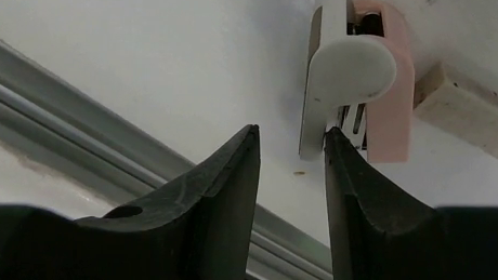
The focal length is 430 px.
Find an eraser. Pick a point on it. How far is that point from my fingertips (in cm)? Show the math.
Where the fingertips would meet: at (290, 136), depth ≈ 14.9 cm
Eraser: at (482, 111), depth ≈ 15.3 cm
Ahead = object depth - fingertip depth = 15.3 - 14.9 = 0.4 cm
Right of the fingertips ≈ 6.9 cm
Down from the fingertips ≈ -0.8 cm
Distance = sqrt(ahead^2 + right^2 + down^2) = sqrt(0.4^2 + 6.9^2 + (-0.8)^2) = 7.0 cm
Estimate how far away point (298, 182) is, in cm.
21.0
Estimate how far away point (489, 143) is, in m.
0.162
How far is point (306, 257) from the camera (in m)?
0.270
